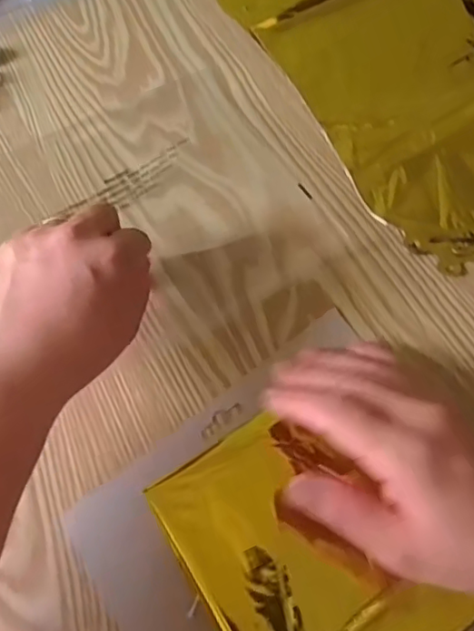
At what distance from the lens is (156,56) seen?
1.512ft

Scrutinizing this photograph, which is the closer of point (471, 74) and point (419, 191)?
point (419, 191)

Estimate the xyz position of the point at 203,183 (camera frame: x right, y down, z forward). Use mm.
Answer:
(-23, -93, 410)

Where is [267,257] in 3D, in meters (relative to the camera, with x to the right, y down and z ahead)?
(0.020, -0.039, 0.392)

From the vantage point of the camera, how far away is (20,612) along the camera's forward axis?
316 millimetres

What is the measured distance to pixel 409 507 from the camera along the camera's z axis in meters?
0.28

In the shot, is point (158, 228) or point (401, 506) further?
point (158, 228)

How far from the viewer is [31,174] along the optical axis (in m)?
0.42

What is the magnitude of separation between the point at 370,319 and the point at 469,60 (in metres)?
0.26

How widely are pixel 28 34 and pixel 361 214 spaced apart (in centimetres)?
31.3

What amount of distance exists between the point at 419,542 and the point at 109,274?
182 mm

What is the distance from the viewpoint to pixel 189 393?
35.8 cm

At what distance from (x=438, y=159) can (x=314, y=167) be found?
9.0 cm

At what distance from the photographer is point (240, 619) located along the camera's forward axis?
0.999 ft

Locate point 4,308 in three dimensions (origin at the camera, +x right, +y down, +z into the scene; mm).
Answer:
(-108, -4, 281)

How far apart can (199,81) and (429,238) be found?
8.49 inches

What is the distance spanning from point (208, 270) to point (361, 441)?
155mm

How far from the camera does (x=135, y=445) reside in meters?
0.35

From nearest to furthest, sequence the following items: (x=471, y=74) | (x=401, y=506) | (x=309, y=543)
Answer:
(x=401, y=506), (x=309, y=543), (x=471, y=74)

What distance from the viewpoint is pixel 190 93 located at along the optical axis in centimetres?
44.6

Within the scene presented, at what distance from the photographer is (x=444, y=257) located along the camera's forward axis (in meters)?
0.39

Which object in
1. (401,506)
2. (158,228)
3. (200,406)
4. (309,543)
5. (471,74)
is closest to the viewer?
(401,506)
